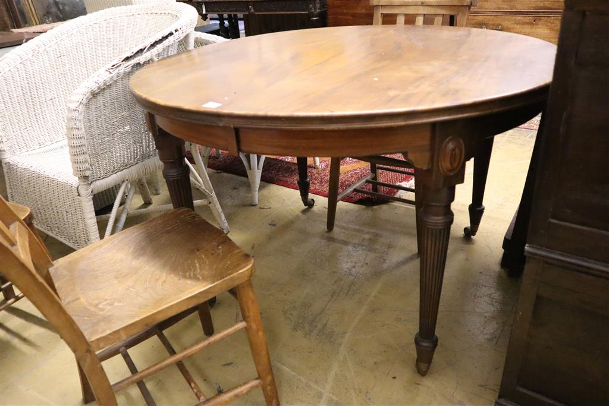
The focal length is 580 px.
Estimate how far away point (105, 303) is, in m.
1.252
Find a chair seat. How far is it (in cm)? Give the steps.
Position in the image: (148, 274)
Edge pixels: (62, 302), (237, 247)
Size in pixels = √((237 − 62)² + (302 − 247)²) = 183 px
True size ≈ 41.6 cm
Distance = focal length × true size ÷ size in pixels = 580 × 41.6 ÷ 183 = 131.8 cm
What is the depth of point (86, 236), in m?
1.893
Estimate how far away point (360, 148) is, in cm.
123.6
